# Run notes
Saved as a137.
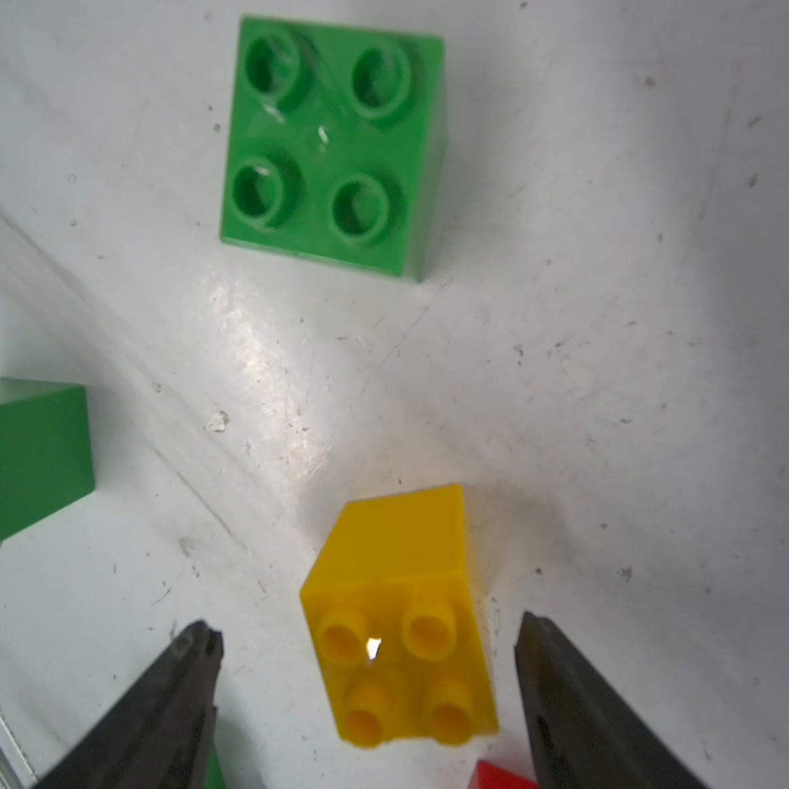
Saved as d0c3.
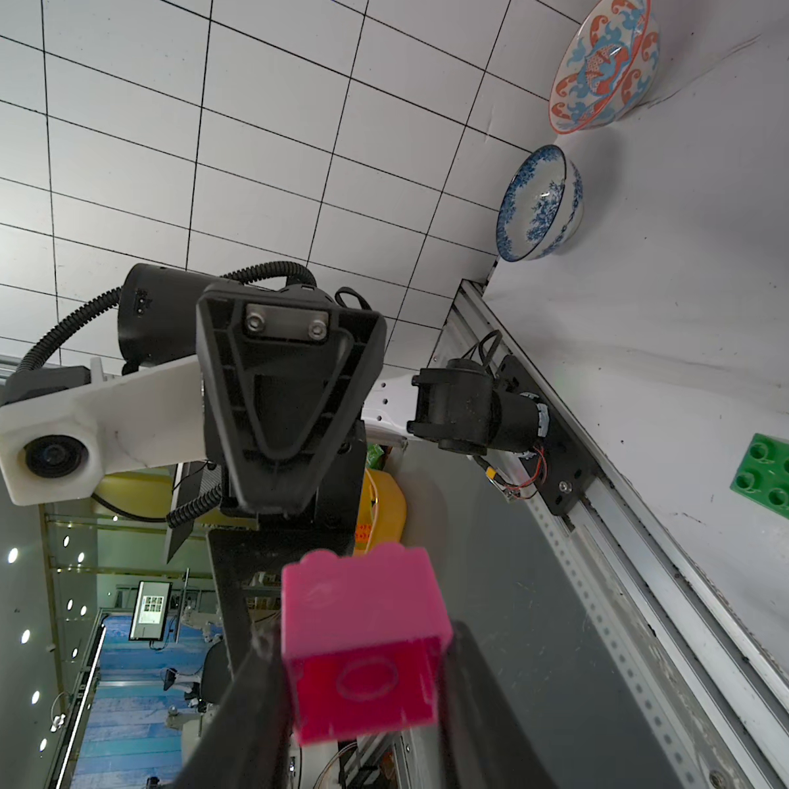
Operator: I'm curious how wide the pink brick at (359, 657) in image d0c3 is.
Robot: approximately 1.2 inches
